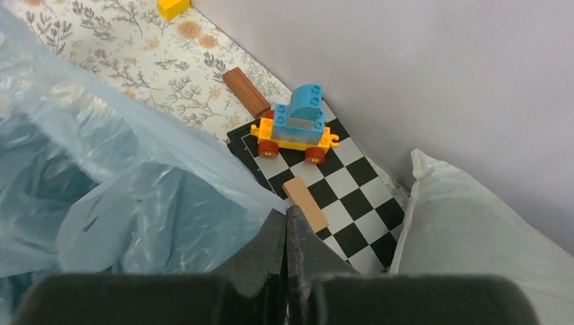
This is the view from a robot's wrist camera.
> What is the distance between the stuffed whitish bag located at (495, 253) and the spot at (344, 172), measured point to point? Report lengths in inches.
approx 9.0 inches
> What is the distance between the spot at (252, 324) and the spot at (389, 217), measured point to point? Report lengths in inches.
approx 17.9 inches
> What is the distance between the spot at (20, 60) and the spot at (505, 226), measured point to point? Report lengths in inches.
approx 15.6 inches
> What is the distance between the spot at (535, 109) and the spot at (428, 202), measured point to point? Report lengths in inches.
approx 5.3 inches
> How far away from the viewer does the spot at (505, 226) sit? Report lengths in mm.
About 320 millimeters from the camera.
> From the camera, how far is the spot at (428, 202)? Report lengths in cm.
I'd estimate 38.4 centimeters.
